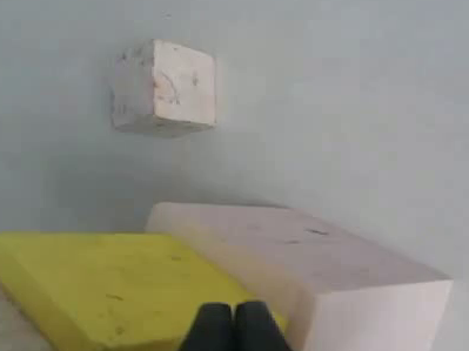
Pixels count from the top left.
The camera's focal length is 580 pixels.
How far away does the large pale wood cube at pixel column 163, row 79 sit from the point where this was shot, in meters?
I'd estimate 0.286 m.

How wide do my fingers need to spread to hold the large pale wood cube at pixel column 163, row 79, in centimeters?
5.3 cm

